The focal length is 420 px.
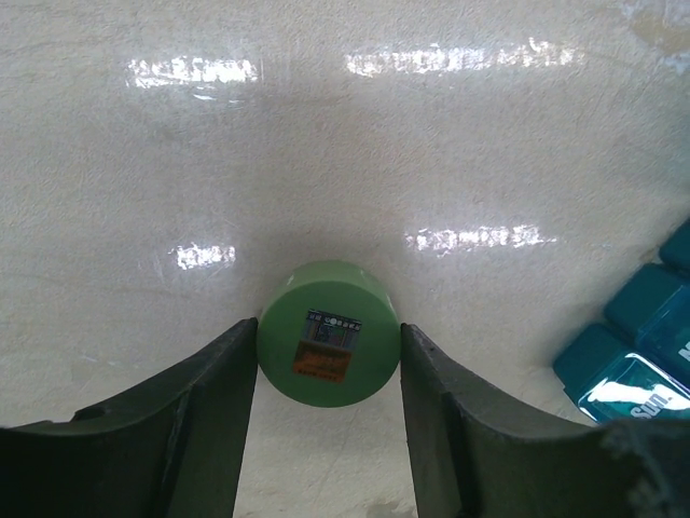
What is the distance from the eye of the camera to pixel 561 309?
16.0cm

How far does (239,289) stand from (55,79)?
86 mm

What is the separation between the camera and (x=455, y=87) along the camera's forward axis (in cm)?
13.2

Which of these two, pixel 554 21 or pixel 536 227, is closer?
pixel 554 21

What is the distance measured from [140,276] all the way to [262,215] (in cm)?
4.9

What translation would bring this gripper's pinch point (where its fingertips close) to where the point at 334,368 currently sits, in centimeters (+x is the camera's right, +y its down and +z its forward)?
(0.2, 1.1, -0.7)

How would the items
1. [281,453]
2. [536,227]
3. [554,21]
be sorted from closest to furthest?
[554,21], [536,227], [281,453]

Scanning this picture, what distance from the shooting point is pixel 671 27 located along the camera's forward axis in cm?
12.9

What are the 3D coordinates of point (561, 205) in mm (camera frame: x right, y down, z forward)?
(73, -20, 146)

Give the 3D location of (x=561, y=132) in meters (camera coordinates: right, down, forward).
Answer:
(0.069, -0.043, 0.138)

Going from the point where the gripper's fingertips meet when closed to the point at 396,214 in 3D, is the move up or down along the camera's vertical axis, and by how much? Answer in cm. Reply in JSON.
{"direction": "up", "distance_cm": 4.1}

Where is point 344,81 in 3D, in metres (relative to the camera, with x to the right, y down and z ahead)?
(-0.002, -0.056, 0.130)

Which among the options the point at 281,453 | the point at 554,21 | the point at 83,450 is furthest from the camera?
the point at 281,453

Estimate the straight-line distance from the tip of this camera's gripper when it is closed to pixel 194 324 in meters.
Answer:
0.050

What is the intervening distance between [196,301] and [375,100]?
3.66 inches

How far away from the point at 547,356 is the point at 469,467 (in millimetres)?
118

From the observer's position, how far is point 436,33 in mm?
127

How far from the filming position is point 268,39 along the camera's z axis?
0.411ft

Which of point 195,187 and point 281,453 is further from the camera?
point 281,453

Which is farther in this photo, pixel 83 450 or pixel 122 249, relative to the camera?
pixel 122 249

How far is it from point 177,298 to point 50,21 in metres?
0.091

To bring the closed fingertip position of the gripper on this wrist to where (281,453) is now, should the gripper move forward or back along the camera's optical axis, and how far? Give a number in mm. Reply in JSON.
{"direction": "forward", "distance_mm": 27}

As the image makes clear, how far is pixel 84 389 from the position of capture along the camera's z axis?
161mm

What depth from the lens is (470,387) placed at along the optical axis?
0.287ft

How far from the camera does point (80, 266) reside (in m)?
0.145

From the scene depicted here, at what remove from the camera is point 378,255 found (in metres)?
0.149

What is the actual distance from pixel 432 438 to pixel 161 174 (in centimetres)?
11.4
